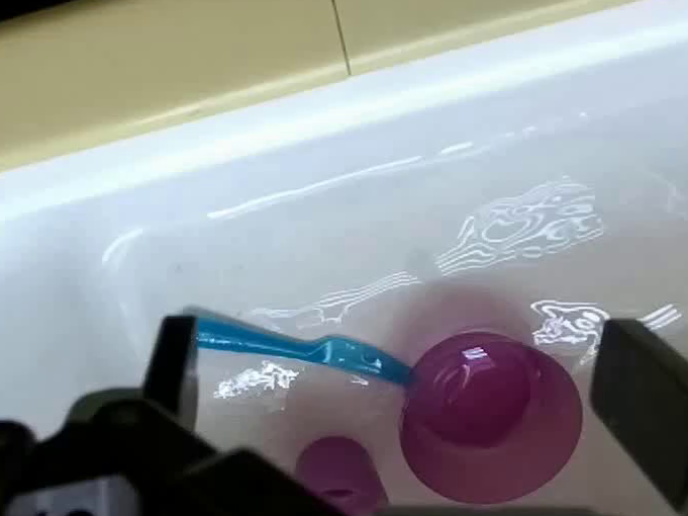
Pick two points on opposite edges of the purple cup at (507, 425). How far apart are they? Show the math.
Physical span ≈ 11.4 cm
Edge pixels: (406, 400), (577, 443)
Span in pixels = √((577 − 406)² + (443 − 400)²) = 176 px
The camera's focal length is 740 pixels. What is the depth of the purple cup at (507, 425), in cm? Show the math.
Distance from the camera = focal length × physical span / span in pixels = 740 × 11.4 / 176 = 47.9 cm
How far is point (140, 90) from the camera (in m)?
0.301
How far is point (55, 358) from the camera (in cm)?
45.6
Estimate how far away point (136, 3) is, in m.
0.291
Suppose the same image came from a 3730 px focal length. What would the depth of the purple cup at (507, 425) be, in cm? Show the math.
Distance from the camera = focal length × physical span / span in pixels = 3730 × 11.4 / 176 = 241.6 cm
